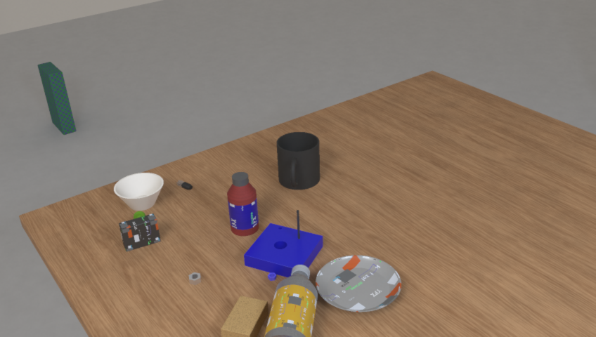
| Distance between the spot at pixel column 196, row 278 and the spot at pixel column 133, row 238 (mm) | 160 |
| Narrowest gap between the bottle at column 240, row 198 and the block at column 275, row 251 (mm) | 27 |
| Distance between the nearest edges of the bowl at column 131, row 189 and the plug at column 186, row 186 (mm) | 51 |
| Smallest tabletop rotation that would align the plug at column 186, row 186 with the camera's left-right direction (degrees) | 38 |
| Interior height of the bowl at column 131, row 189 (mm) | 40 |
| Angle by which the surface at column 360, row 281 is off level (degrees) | 0 |
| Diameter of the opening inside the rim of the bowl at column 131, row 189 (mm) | 91 |
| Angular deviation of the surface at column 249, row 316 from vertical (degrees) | 90 |
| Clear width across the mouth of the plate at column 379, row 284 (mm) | 136 |
